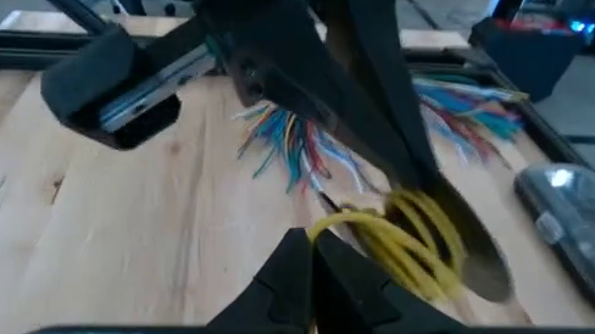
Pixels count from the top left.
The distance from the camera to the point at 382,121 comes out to 134 millimetres.
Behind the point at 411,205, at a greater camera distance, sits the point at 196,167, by 249 millimetres.
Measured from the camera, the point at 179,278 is 295 millimetres away.
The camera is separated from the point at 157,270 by 298 millimetres.
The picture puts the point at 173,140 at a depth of 413 millimetres.
